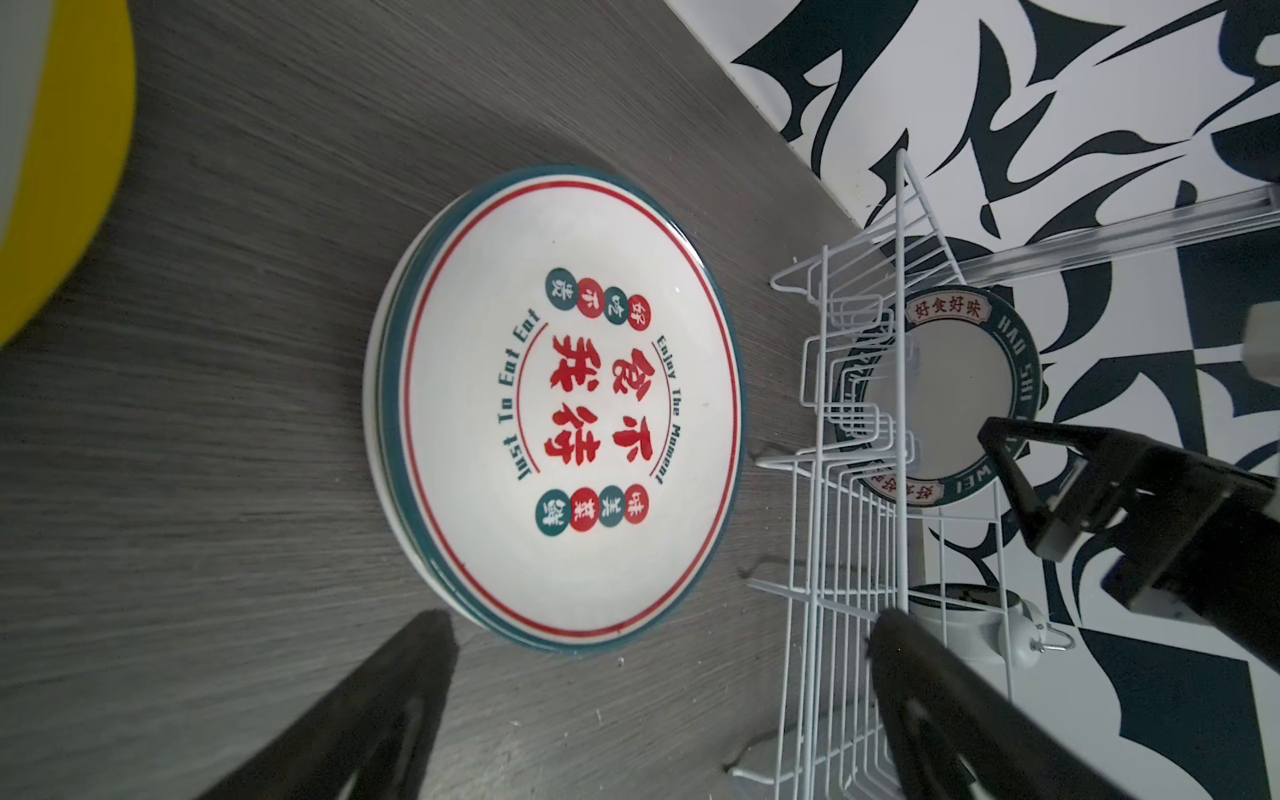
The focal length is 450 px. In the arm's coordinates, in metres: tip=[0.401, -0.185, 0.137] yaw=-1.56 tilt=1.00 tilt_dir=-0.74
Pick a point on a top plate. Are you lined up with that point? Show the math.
Top plate: at (557, 401)
Where the gripper would land if lowered straight down: (652, 637)
Offset right in the picture: about 0.046 m (measured in the arm's xy plane; from this camera angle, the point appears left of the landing spot)
Offset up in the picture: about 0.065 m
Picture right, in the arm's axes = (cos(yaw), sin(yaw)) = (cos(-1.56), sin(-1.56)) = (0.011, -1.000)
Picture up, in the arm's axes = (-sin(yaw), cos(yaw)) = (1.000, 0.011)
Move = offset right * picture right + offset up * picture up = 0.046 * (0.011, -1.000) + 0.065 * (1.000, 0.011) = (0.066, -0.045) m
Target = tip + move = (0.401, -0.185) + (0.066, -0.045) = (0.467, -0.230) m
Distance to move = sqrt(0.066^2 + (-0.045)^2) = 0.080 m
Lined up (within 0.02 m)? 0.080 >= 0.02, so no
